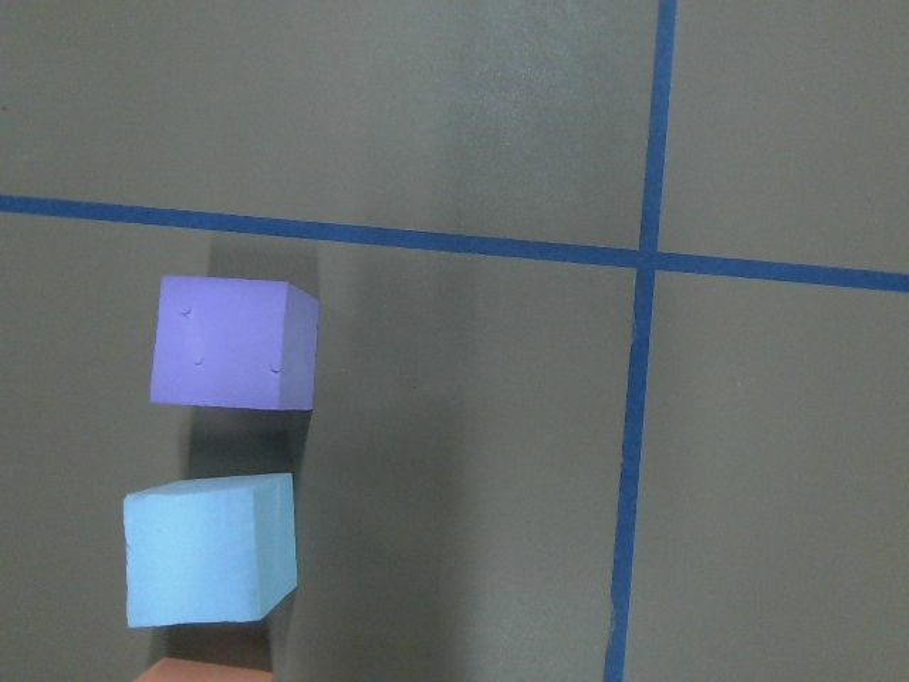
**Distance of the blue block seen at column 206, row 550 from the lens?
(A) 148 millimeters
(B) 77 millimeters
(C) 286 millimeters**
C

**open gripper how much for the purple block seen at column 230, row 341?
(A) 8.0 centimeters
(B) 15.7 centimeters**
A

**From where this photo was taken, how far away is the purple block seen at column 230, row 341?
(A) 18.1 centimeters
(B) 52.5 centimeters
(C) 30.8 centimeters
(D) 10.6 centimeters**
C

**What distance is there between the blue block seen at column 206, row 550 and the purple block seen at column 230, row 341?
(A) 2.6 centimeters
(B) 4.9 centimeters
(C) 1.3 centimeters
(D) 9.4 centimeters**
D

